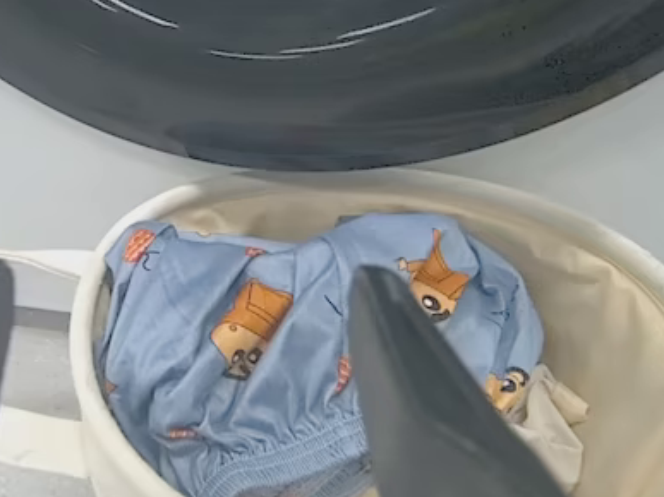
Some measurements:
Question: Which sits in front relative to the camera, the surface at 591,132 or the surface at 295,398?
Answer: The nearer one is the surface at 295,398.

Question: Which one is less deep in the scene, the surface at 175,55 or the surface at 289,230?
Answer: The surface at 175,55 is closer to the camera.

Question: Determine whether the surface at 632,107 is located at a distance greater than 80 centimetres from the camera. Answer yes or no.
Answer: No

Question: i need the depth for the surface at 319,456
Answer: About 37.3 centimetres from the camera.

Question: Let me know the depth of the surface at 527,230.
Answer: Roughly 49.4 centimetres from the viewpoint.

